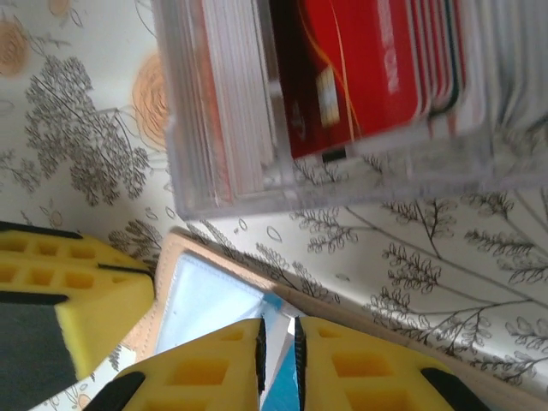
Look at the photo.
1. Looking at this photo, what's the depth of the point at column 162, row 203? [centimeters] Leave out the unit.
14.3
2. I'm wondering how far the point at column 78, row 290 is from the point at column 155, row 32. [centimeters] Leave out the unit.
10.4
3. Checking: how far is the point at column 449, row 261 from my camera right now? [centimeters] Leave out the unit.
10.5
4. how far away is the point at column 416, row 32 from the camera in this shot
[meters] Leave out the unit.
0.052
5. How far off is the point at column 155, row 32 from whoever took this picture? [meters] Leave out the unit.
0.135
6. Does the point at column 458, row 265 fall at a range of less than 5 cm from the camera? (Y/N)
N
